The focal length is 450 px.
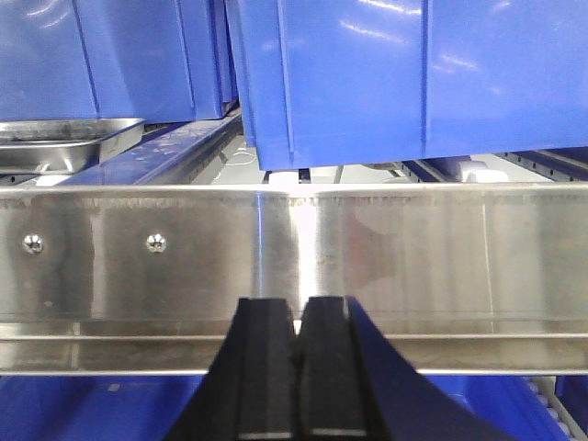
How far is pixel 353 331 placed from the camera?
0.322 feet

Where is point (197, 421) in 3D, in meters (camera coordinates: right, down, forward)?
(-0.015, 0.034, 0.073)

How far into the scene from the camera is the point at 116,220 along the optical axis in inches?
8.30

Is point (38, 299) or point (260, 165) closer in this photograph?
point (38, 299)

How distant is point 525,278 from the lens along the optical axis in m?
0.220

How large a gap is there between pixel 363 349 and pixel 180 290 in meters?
0.146

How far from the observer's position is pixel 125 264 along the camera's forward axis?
214 millimetres

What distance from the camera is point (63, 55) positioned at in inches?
18.79

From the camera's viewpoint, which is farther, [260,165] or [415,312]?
[260,165]

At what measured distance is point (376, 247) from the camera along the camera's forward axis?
221 millimetres

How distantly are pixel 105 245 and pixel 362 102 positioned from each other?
0.194 metres

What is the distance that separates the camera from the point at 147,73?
47.5 cm

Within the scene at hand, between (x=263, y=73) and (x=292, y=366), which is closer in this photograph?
(x=292, y=366)

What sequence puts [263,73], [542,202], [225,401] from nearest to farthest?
[225,401] → [542,202] → [263,73]

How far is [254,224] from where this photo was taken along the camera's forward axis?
21.4 cm

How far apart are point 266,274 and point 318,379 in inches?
5.34

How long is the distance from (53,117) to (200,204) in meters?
0.376

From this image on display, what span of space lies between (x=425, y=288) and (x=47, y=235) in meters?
0.180

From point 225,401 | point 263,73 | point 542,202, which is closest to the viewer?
point 225,401

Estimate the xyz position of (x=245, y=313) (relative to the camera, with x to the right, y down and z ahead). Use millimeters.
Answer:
(-11, 26, 108)

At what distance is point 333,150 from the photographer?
1.076ft

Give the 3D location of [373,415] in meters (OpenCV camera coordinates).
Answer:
(0.013, 0.033, 0.072)

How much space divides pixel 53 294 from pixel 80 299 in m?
0.013
